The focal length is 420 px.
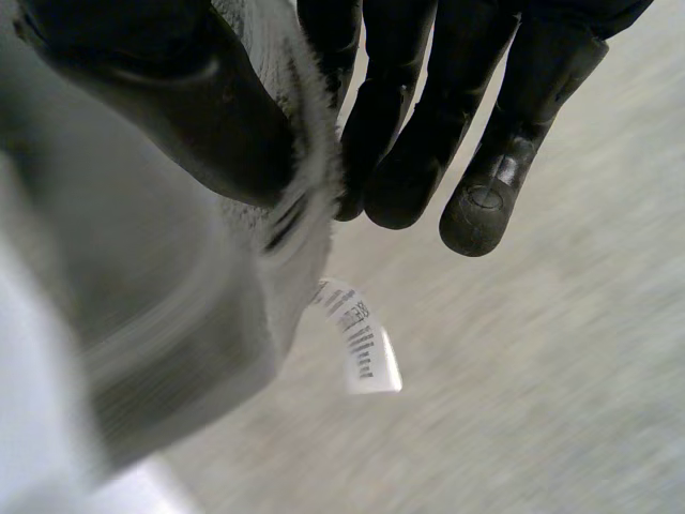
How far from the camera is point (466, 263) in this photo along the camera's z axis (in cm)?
56.1

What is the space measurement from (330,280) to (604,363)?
0.37 meters

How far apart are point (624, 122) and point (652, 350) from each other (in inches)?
11.67

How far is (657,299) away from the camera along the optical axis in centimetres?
53.2

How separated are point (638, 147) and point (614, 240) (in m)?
0.13

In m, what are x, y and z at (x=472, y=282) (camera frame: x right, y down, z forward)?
(0.177, 0.038, 0.558)

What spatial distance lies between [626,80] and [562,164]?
139mm

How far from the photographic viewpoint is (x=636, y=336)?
53.2 cm

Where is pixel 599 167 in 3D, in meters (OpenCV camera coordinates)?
(0.343, -0.113, 0.548)

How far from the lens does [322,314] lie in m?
0.57

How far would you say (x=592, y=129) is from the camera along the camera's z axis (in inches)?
21.72

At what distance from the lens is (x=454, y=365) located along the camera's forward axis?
1.818ft

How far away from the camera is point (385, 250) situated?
57.1 cm

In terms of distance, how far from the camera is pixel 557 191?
1.819 ft
